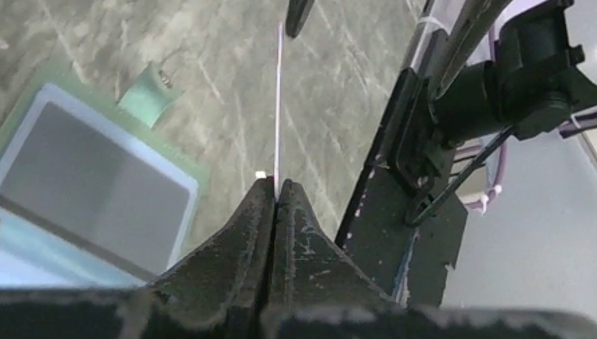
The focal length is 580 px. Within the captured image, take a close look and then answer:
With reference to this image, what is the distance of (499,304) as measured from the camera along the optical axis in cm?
54.4

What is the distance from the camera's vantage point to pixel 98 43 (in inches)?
11.54

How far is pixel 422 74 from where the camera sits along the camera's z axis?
52.8 cm

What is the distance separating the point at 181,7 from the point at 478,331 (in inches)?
13.09

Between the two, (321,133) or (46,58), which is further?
(321,133)

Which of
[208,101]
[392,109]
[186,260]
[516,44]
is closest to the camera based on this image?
[186,260]

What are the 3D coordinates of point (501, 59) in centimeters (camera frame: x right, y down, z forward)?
(16.3, -8.8, 45.6)

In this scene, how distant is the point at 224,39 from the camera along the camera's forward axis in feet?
1.178

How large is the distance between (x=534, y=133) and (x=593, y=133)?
0.600 metres

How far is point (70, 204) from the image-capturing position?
255 millimetres

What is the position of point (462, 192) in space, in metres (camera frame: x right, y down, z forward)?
(0.153, 0.021, 0.541)

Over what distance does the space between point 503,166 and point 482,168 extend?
4.6 centimetres

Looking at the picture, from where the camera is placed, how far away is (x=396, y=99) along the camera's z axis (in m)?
0.498

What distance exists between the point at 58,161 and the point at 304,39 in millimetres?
218

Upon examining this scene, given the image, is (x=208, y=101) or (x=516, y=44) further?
(x=516, y=44)

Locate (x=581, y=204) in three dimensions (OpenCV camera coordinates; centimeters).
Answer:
(38.7, 4.7, 78.7)

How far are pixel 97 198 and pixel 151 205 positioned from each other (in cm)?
2.9

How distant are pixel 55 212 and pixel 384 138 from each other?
27.9cm

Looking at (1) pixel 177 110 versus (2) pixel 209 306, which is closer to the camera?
(2) pixel 209 306

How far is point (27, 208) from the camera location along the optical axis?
24.2 cm

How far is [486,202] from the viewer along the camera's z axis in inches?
21.93

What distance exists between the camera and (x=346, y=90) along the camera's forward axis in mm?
442

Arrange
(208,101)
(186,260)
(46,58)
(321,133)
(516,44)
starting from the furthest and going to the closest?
1. (516,44)
2. (321,133)
3. (208,101)
4. (46,58)
5. (186,260)
